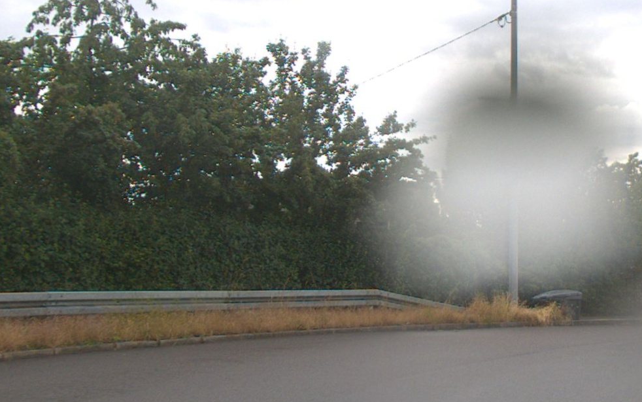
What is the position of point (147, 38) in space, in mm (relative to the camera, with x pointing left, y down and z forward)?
(3721, -3312, 23211)

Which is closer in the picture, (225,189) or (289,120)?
(225,189)

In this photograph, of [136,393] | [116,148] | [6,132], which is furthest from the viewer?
[116,148]

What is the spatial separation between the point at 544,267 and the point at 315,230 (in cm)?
769

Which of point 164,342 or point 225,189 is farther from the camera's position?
point 225,189

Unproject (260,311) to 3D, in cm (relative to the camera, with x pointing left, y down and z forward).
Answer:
(103, 180, 1822)

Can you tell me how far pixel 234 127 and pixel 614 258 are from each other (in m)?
14.0

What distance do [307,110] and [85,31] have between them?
21.2 feet

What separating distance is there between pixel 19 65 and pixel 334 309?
23.3 ft

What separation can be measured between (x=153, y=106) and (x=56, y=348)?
7.47 meters

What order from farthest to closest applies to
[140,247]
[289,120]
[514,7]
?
[514,7] > [289,120] > [140,247]

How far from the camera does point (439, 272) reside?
27047mm

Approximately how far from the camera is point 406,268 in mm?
26975

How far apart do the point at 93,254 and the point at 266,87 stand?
6.97 meters

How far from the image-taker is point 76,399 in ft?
32.1

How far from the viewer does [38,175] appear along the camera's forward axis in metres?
19.2

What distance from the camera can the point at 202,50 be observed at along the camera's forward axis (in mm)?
21025

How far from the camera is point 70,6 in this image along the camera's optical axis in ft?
68.2

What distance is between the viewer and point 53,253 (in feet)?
59.4

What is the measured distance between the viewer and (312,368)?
12.5 meters

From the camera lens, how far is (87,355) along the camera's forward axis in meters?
14.1

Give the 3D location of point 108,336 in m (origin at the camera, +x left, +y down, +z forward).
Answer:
(2.98, 1.82, 15.11)
